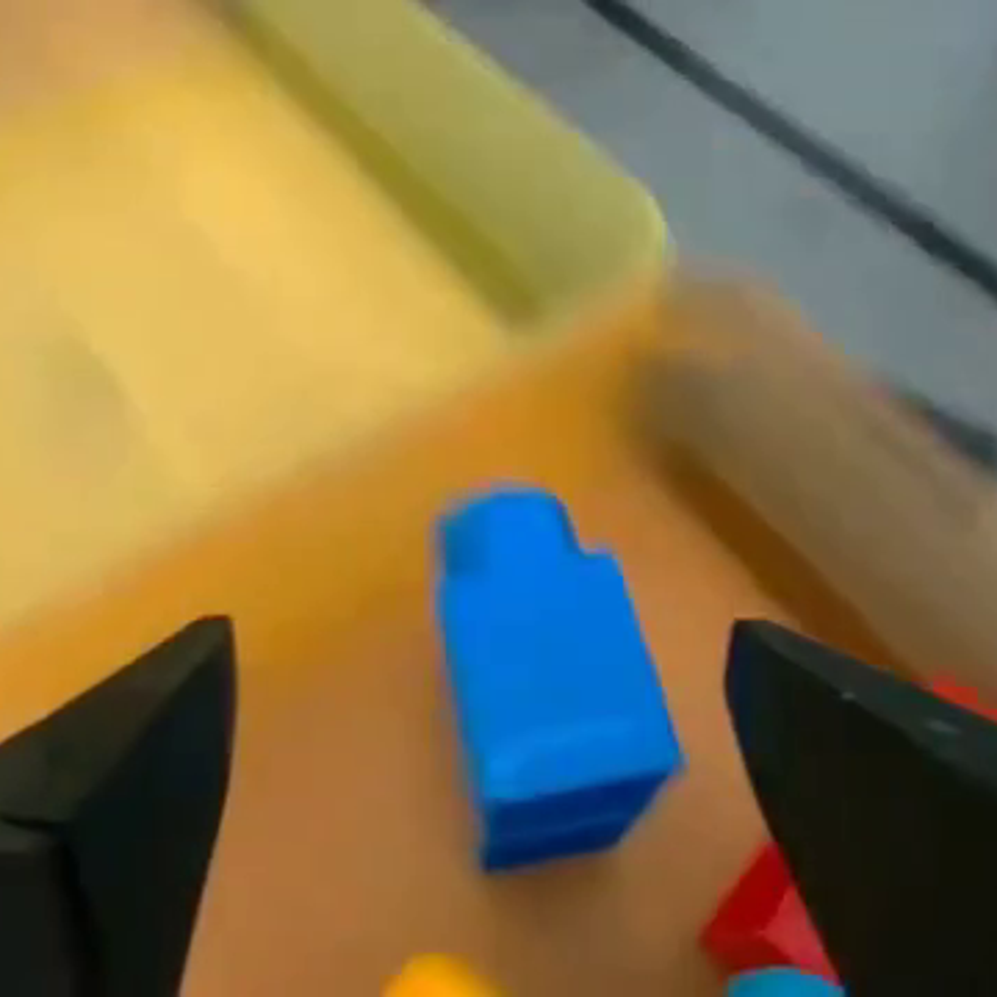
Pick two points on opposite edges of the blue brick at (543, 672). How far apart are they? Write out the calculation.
Physical span: about 3.1 cm
Endpoints: (450, 690), (649, 653)
Span in the image = sqrt((649 - 450)^2 + (690 - 653)^2) = 202 px
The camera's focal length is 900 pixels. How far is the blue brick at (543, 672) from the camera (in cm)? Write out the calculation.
Depth = focal length * physical span / span in the image = 900 * 3.1 / 202 = 13.8 cm
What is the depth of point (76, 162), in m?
0.303
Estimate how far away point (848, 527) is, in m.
0.185
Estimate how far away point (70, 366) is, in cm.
25.9
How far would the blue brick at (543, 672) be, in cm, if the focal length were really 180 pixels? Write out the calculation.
Depth = focal length * physical span / span in the image = 180 * 3.1 / 202 = 2.8 cm
